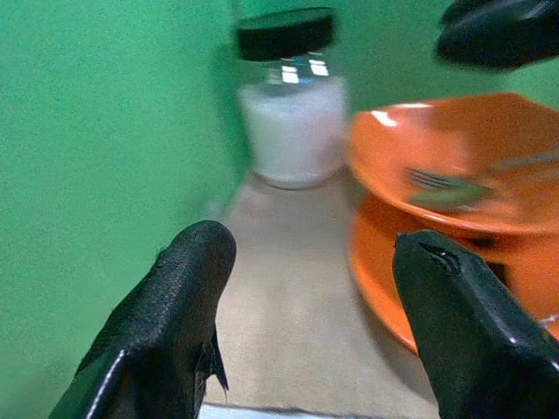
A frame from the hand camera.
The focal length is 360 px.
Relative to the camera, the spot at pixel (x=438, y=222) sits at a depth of 8 in.
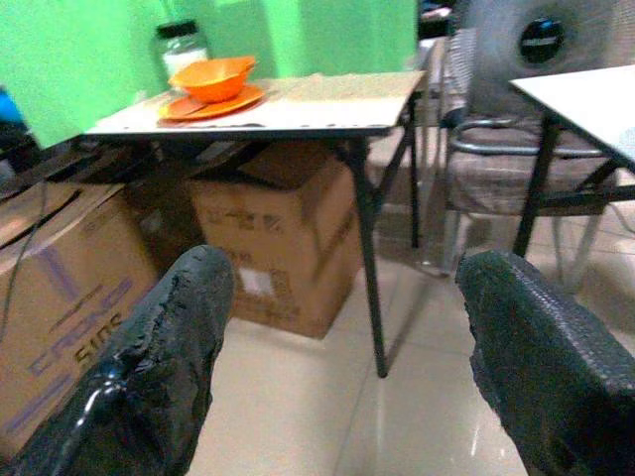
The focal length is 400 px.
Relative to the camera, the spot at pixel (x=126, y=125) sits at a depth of 33 in.
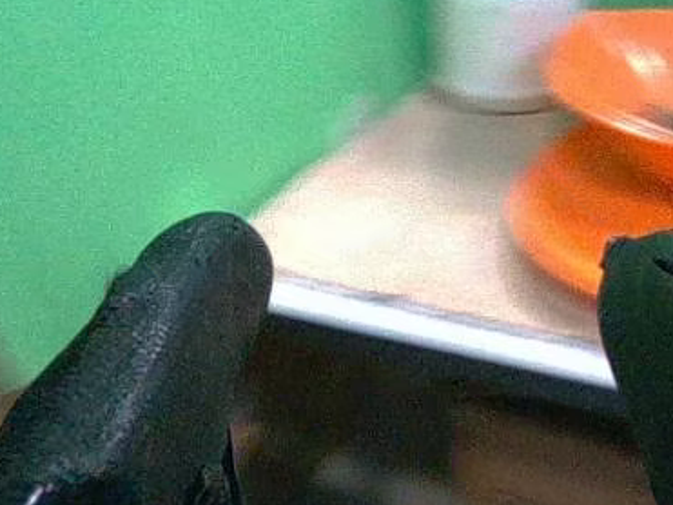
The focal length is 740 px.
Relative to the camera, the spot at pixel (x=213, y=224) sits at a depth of 4 in.
